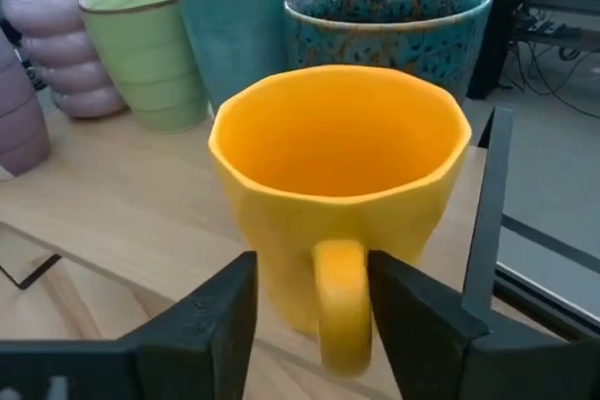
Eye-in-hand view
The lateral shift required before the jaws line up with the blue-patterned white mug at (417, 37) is 4.4 cm to the right.
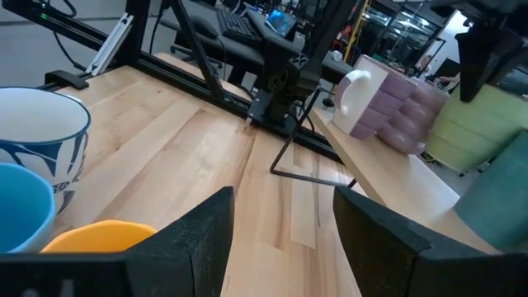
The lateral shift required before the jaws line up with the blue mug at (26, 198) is 18.3 cm to the left.
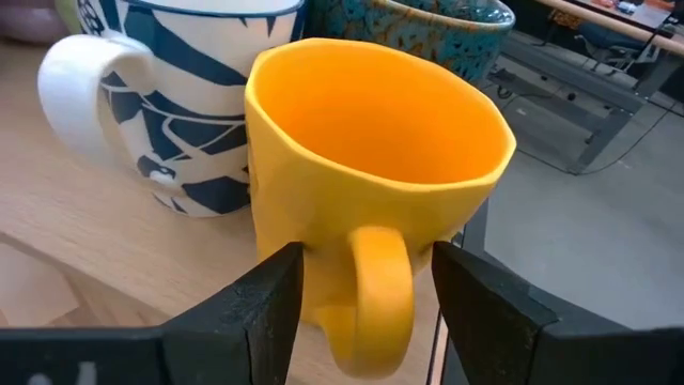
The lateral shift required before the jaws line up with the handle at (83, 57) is 8.3 cm to the left.
